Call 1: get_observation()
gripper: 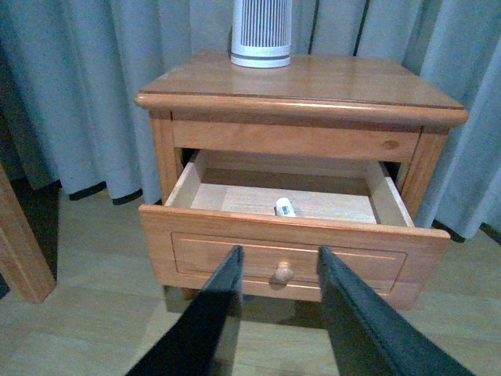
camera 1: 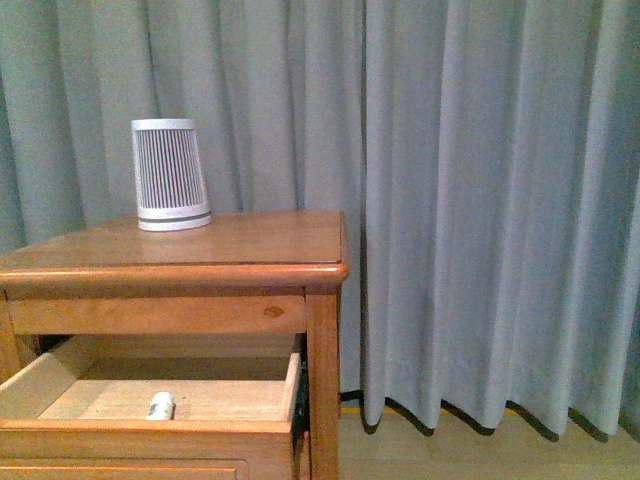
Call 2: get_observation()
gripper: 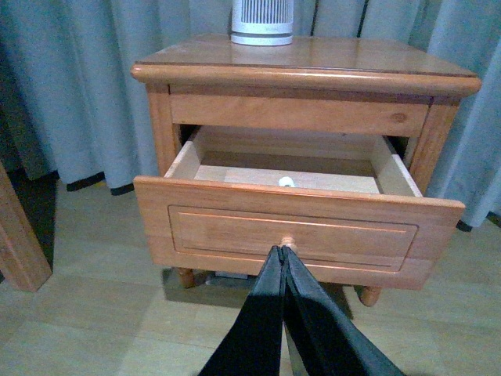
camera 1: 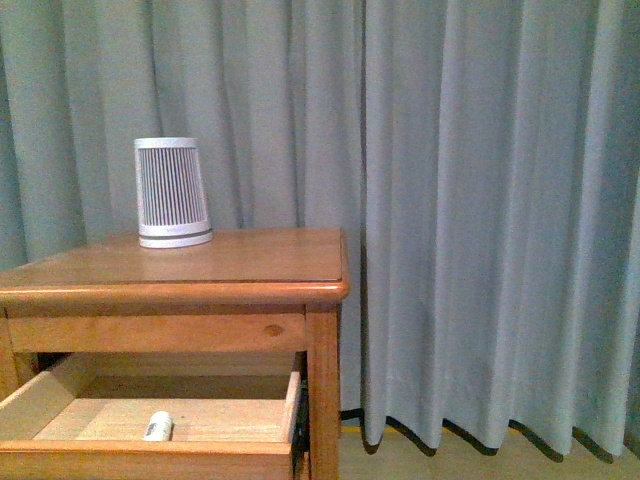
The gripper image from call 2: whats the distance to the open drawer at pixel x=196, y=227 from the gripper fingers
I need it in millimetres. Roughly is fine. roughly 302 mm
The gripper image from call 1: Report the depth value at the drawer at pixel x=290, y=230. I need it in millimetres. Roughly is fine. roughly 374 mm
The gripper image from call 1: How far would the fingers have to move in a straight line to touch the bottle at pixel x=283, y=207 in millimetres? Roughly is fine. roughly 423 mm
